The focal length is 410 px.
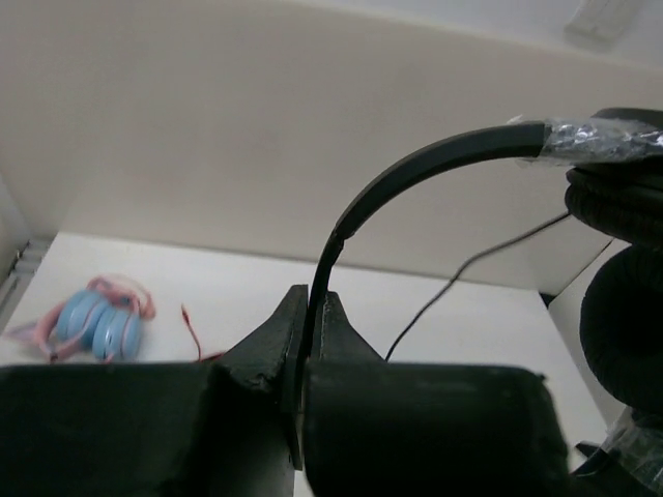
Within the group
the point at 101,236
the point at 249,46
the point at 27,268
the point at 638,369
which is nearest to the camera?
the point at 638,369

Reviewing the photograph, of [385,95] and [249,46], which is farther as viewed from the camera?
[385,95]

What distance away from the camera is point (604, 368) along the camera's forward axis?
16.1 centimetres

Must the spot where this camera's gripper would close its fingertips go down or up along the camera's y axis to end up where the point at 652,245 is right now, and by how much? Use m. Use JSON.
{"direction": "up", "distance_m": 0.019}

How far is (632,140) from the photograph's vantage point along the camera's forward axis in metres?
0.107

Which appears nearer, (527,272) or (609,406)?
(609,406)

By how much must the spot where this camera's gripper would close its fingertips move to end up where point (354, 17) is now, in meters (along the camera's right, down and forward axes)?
(0.037, -0.326, 0.381)

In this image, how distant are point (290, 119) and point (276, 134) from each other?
36 mm

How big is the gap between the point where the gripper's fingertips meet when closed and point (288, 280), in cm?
70.2

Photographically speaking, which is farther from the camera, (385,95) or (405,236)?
(405,236)

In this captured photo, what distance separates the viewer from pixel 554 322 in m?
1.026

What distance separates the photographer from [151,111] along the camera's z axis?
61.1 cm

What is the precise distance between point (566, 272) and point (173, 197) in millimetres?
899

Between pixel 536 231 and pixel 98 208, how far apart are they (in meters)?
0.873

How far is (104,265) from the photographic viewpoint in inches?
29.65

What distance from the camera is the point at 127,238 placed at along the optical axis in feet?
2.654

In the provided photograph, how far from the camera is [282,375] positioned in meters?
0.074

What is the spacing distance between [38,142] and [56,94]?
10.2 cm

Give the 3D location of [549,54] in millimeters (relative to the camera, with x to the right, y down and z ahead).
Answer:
(314, -285, 580)

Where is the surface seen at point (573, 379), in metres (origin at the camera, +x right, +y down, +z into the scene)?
(0.519, 0.273, 0.864)

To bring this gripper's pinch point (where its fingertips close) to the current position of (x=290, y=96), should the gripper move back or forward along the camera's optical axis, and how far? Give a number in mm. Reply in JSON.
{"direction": "forward", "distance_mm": 455}

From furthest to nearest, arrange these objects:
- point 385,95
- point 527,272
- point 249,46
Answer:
point 527,272
point 385,95
point 249,46

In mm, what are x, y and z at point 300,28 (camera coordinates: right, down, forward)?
(-40, -296, 535)

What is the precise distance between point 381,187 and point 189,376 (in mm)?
88

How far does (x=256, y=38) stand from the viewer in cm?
54.2

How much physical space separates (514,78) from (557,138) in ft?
1.916

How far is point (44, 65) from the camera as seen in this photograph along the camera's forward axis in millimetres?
553
